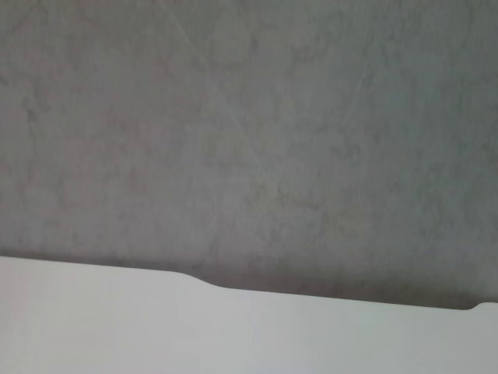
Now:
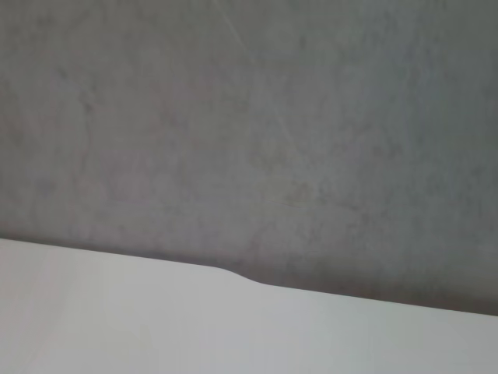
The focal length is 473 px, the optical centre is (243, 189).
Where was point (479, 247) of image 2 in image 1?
[439, 241]
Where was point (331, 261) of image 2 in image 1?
[292, 260]
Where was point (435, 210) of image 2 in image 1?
[393, 207]
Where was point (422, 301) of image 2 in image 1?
[384, 296]
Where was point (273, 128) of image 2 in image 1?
[227, 130]
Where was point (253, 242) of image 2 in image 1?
[212, 245]
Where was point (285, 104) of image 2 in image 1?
[239, 105]
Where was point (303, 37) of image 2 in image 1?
[253, 36]
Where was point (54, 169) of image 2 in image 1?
[0, 178]
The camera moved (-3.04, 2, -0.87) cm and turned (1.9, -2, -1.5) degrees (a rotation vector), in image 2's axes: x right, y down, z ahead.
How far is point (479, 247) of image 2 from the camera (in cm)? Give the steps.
In image 1: (439, 241)
Lens distortion: small
Without the rotation = (439, 241) rotated by (-1.9, 2, 1.5) degrees = (458, 263)
Parallax in x = 458 - 479 = -21 px
Pixels from centre = 458 - 243 = 215 px
Depth = (focal length * move right - pixels from centre * move ahead) / parallax = (473 * (-3.04) - 215 * (-0.87)) / (-21) = (-1437.92 - (-187.05)) / (-21) = -1250.87 / (-21) = 59.6 cm
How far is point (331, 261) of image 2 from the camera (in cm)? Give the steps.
In image 1: (292, 260)
Lens distortion: small
Without the rotation = (292, 260) rotated by (-1.9, 2, 1.5) degrees = (307, 278)
Parallax in x = 307 - 331 = -24 px
Pixels from centre = 307 - 243 = 64 px
Depth = (focal length * move right - pixels from centre * move ahead) / parallax = (473 * (-3.04) - 64 * (-0.87)) / (-24) = (-1437.92 - (-55.68)) / (-24) = -1382.24 / (-24) = 57.6 cm
